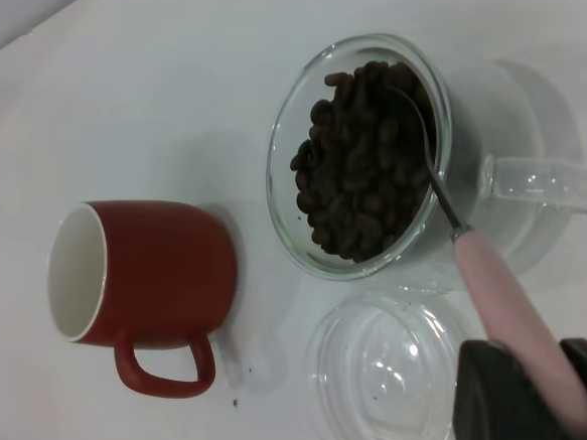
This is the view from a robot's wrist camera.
| the coffee beans at pixel (361, 168) z distance from camera | 23.3 cm |
| distance from camera to the point at (201, 259) | 36.4 cm |
| nearer of the point at (111, 255) and the point at (503, 125) | The point at (503, 125) |
| lens-to-point at (570, 308) distance | 23.9 cm |
| d(the point at (257, 323), the coffee beans at pixel (361, 168)) | 16.5 cm |
